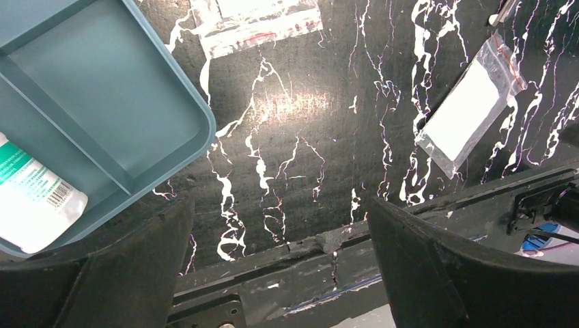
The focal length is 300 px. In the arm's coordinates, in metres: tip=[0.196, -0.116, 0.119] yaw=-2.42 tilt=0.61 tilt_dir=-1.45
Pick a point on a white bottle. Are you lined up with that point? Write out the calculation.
White bottle: pixel (43, 204)
Where the gripper would land if it went straight down: (233, 143)
Offset right in the picture: about -0.120 m
Offset up in the picture: about -0.011 m
Picture right, in the arm's axes = (cos(yaw), sin(yaw)) = (cos(-2.42), sin(-2.42)) = (-0.751, -0.661)
Picture up, in the arm's axes = (-sin(yaw), cos(yaw)) = (0.661, -0.751)
Move = offset right * picture right + offset up * picture up = -0.120 * (-0.751, -0.661) + (-0.011) * (0.661, -0.751) = (0.083, 0.088) m
Target = tip + move = (0.196, -0.116) + (0.083, 0.088) = (0.279, -0.028) m
Distance to move = sqrt(0.083^2 + 0.088^2) = 0.121 m
Lined up (within 0.02 m)? 0.121 >= 0.02, so no
